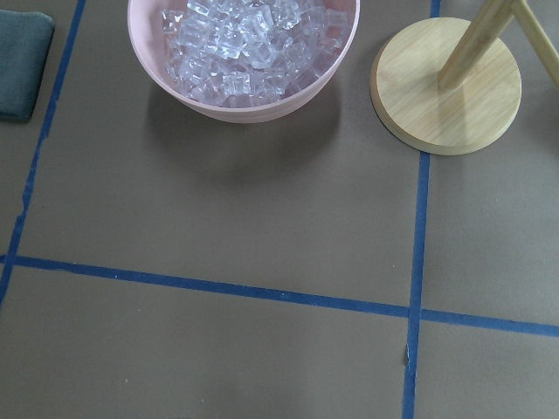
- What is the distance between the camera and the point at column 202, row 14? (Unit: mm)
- The point at column 202, row 14 sits about 382 millimeters away.
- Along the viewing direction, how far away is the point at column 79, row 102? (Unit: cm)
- Close to 43.7 centimeters.
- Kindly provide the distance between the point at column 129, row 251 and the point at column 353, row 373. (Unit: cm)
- roughly 24.2 centimeters
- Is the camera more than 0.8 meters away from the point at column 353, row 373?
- no
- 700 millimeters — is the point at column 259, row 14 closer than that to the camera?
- yes
